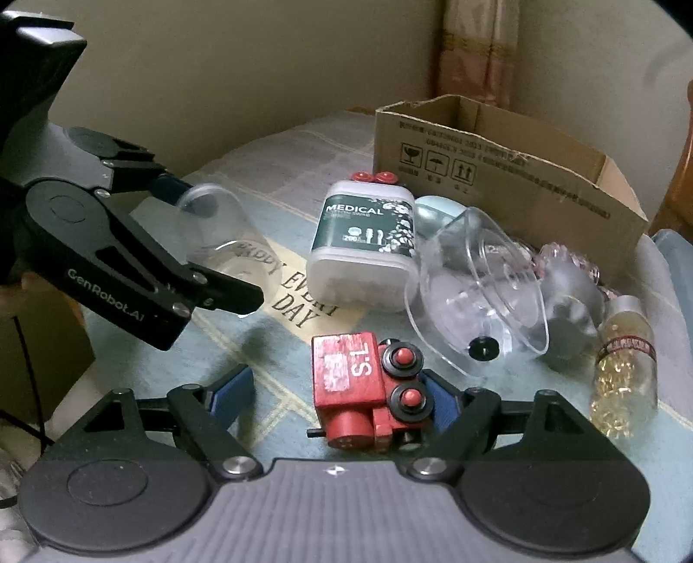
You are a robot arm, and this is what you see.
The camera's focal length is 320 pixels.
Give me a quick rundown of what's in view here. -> A gripper is in the foreground with a small toy vehicle between its jaws, and another gripper arm reaches in from the left near a clear cup. Behind them on a patterned cloth are a labelled white container, a clear plastic cup, a small bottle and an open box. A plain wall and part of a curtain are in the background.
What's the depth to the red toy train near (368, 394)? -> 0.124 m
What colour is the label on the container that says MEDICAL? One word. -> Green
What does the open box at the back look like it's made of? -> Brown cardboard
